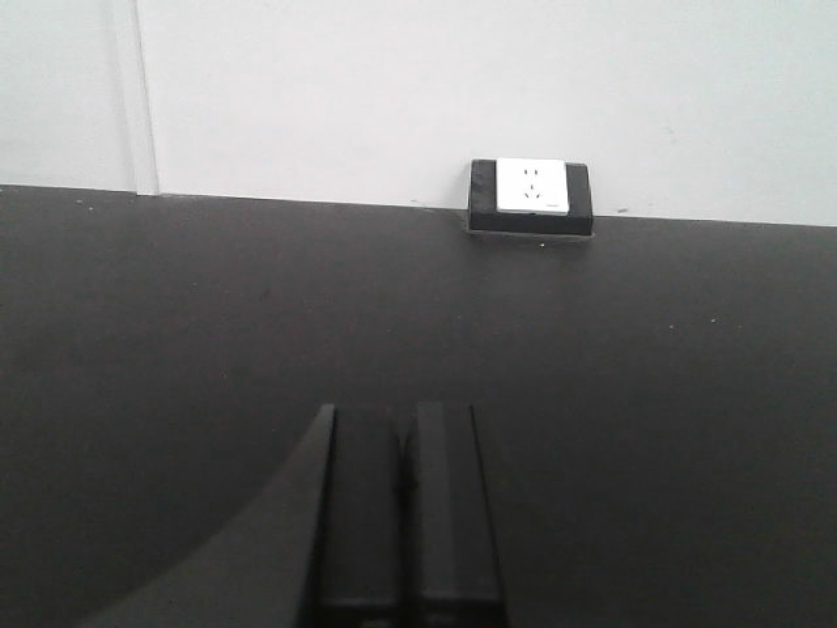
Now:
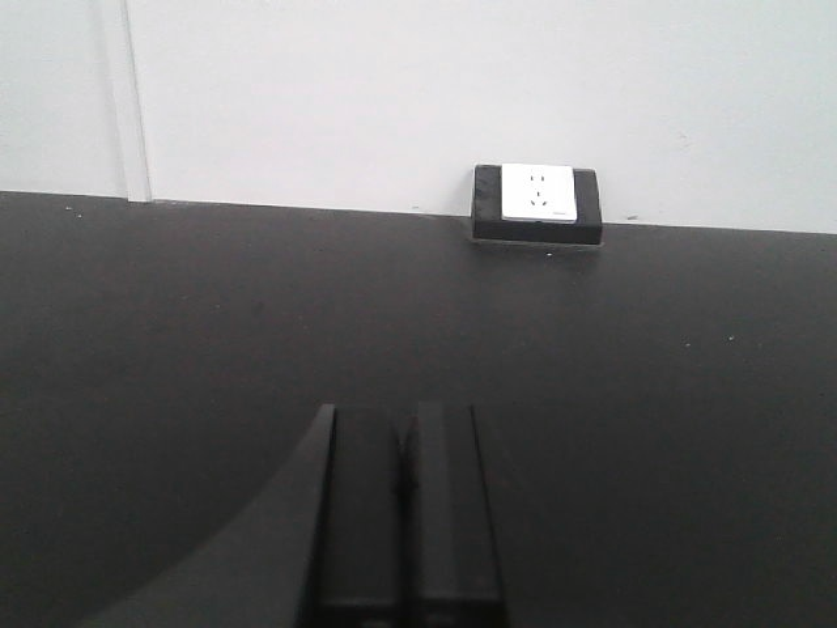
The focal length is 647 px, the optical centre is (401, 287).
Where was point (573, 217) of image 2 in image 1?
[565, 210]
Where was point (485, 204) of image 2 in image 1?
[481, 197]
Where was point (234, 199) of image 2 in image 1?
[239, 193]
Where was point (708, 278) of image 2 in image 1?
[694, 267]
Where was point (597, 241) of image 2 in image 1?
[588, 232]
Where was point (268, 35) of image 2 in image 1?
[272, 35]
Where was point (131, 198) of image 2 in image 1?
[139, 191]
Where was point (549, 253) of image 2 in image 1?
[542, 243]
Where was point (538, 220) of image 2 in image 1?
[532, 212]
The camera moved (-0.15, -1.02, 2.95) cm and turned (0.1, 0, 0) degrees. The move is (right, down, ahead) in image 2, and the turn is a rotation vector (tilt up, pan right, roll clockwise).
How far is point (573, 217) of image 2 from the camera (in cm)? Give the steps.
Same point in image 1: (565, 210)
Lens distortion: small
With the camera's turn undone = (565, 210) rotated by (-0.1, 0, 0) degrees = (565, 211)
Shift in x = 565 − 573 = -8 px, too small to triangulate
Depth by eye ≈ 74.2 cm
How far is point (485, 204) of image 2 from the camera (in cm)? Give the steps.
Same point in image 1: (481, 197)
Lens distortion: small
With the camera's turn undone = (481, 197) rotated by (-0.1, 0, 0) degrees = (481, 198)
Shift in y = 198 − 204 = -6 px, too small to triangulate
Depth by eye ≈ 75.9 cm
